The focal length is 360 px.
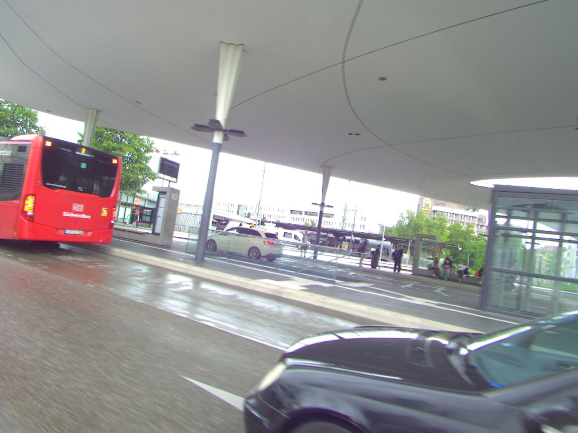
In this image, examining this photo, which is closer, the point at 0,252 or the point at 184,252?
the point at 0,252

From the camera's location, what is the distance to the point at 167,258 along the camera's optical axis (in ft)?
34.6

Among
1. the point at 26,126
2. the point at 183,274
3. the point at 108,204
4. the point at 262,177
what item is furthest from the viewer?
the point at 262,177

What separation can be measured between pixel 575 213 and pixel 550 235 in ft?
2.36

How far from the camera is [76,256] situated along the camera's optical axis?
9702mm

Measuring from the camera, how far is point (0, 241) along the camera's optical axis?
10.8m

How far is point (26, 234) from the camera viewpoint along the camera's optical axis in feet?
29.0

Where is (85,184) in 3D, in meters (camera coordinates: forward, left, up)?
(9.98, 5.77, 0.86)

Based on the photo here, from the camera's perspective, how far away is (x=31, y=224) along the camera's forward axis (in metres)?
8.89

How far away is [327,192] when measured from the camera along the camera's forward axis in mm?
26925

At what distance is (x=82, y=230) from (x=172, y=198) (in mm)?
5748

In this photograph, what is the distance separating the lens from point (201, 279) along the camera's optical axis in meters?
9.05

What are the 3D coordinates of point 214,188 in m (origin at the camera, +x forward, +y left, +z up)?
(11.56, 2.45, 0.87)

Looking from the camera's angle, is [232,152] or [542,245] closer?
[542,245]

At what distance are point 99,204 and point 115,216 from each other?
0.62 metres

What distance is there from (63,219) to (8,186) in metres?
1.60

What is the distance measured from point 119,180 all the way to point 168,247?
5286 mm

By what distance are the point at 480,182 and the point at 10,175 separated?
29290mm

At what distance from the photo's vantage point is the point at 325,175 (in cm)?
2694

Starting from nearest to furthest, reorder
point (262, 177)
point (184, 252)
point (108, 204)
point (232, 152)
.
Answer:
point (108, 204)
point (184, 252)
point (232, 152)
point (262, 177)

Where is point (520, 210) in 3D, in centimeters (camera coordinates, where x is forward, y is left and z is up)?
(927, -591, 14)

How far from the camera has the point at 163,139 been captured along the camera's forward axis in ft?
88.9

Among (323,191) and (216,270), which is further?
(323,191)
